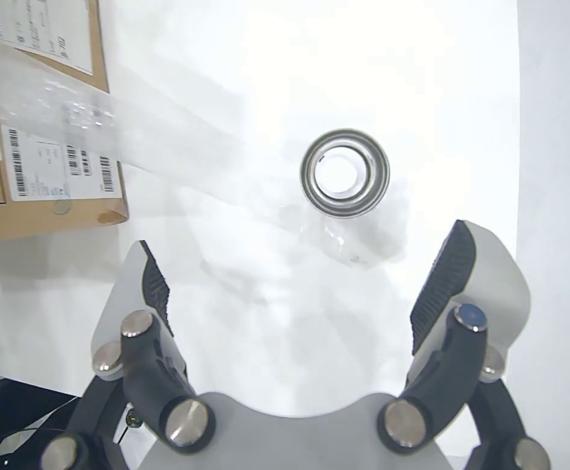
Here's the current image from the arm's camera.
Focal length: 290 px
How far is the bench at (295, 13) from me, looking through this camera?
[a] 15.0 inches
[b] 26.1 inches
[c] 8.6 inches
[c] 8.6 inches
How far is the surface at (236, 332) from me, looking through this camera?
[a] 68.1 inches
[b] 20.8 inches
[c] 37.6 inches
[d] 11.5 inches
[d] 11.5 inches
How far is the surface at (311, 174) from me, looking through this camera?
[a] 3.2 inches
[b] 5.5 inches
[b] 5.5 inches
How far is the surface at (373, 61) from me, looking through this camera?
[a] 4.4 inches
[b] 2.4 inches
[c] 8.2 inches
[c] 8.2 inches
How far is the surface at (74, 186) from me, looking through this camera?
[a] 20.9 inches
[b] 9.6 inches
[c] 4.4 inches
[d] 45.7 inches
[b] 9.6 inches
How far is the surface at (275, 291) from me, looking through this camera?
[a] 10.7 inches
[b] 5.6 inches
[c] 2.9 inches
[a] 10.7 inches
